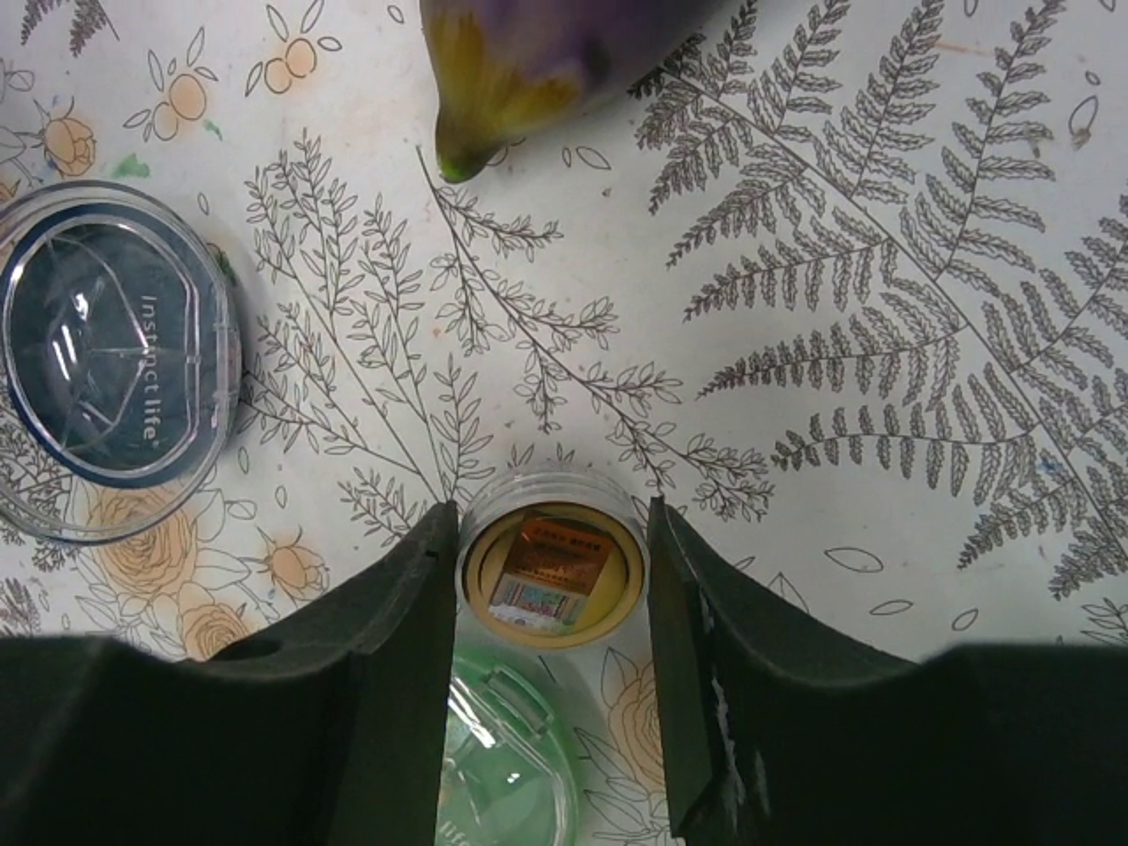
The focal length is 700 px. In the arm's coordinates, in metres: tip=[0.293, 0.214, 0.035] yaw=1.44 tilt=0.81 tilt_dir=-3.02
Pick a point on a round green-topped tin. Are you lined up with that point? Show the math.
Round green-topped tin: at (503, 758)
Where the gripper would land, going straight down: (558, 519)
Offset right in the picture ~ -0.016 m
Offset up in the picture ~ -0.063 m
Picture right, in the arm's axes = (cos(yaw), sin(yaw)) = (cos(1.44), sin(1.44)) = (0.130, 0.991)
Picture up, in the arm's axes = (-sin(yaw), cos(yaw)) = (-0.991, 0.130)
Move = offset right * picture right + offset up * picture up = -0.016 * (0.130, 0.991) + (-0.063) * (-0.991, 0.130) = (0.060, -0.024) m
Target = tip + move = (0.293, 0.214) + (0.060, -0.024) = (0.353, 0.190) m
Length of the move = sqrt(0.060**2 + (-0.024)**2) = 0.065 m
Lined up (within 0.02 m)? 0.065 >= 0.02, so no
